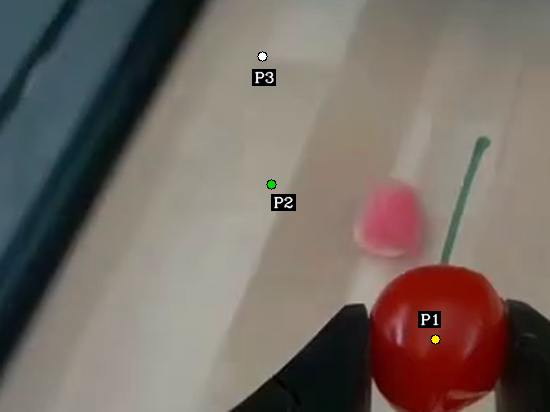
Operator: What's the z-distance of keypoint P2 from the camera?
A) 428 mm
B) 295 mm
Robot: B
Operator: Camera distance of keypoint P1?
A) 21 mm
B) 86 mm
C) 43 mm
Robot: B
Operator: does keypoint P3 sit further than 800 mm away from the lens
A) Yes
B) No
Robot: B
